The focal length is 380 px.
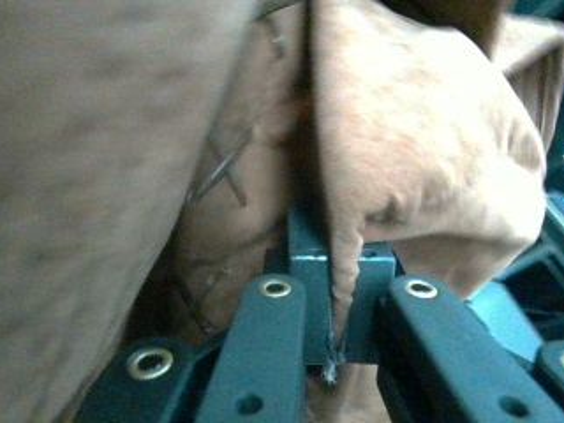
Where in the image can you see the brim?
(408, 159)

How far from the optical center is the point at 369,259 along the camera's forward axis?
0.08m

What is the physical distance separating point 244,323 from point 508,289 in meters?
1.78

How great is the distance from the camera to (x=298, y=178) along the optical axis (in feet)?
0.38

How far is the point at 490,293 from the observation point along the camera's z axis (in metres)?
1.48

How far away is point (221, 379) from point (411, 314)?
0.03m

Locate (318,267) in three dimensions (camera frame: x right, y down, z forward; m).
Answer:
(0.008, 0.012, 0.082)

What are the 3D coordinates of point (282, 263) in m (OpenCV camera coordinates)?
(0.000, 0.012, 0.091)

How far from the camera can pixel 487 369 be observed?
0.05m

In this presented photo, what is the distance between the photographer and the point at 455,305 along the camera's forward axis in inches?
2.72

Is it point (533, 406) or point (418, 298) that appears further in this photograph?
point (418, 298)

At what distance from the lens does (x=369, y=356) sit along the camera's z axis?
0.286 feet

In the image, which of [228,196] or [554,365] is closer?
[554,365]

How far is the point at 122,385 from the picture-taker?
54mm

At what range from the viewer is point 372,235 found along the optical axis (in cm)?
8.8

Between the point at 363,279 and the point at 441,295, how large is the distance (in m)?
0.02
